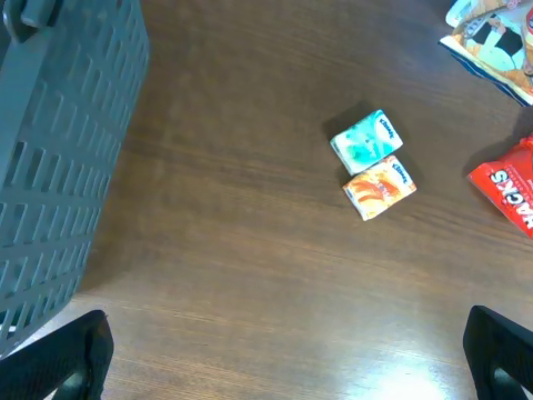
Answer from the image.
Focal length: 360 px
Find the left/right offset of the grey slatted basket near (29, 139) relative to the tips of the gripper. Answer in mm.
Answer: Seen from the wrist camera, the grey slatted basket near (29, 139) is offset from the fingertips by 159 millimetres to the left.
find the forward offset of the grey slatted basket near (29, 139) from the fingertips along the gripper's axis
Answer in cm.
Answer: Only counting the approach direction, the grey slatted basket near (29, 139) is forward of the fingertip plane by 14.0 centimetres.
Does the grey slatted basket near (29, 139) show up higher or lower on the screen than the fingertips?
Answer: In the picture, the grey slatted basket near (29, 139) appears higher than the fingertips.
